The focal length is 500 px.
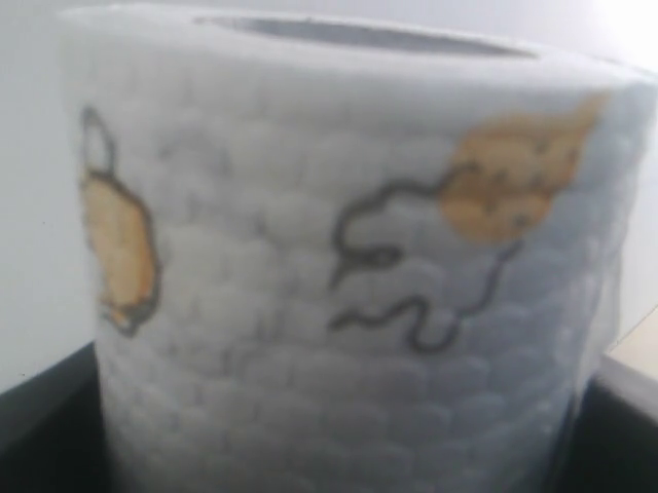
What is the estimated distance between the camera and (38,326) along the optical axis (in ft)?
1.03

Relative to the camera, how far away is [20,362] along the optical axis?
1.027 ft
